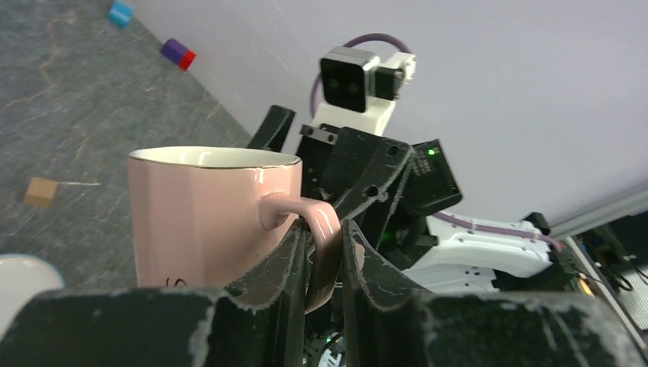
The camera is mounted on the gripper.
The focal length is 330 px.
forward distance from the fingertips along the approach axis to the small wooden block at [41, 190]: 17 centimetres
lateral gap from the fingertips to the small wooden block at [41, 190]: left by 35 centimetres
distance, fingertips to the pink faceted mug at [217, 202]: 5 centimetres
